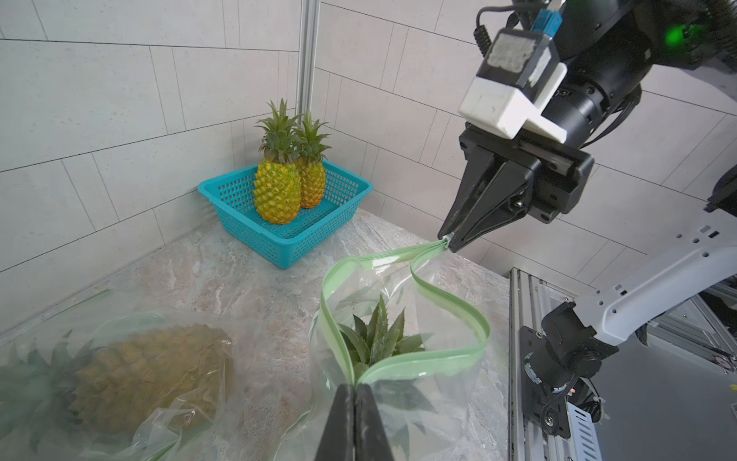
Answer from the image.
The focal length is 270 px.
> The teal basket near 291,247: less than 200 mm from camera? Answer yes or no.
No
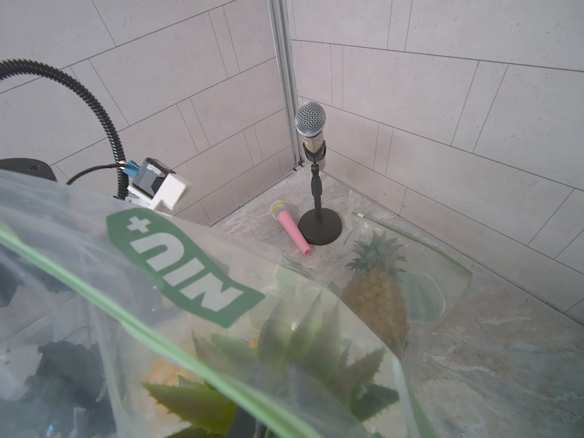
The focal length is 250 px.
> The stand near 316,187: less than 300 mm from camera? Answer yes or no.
No
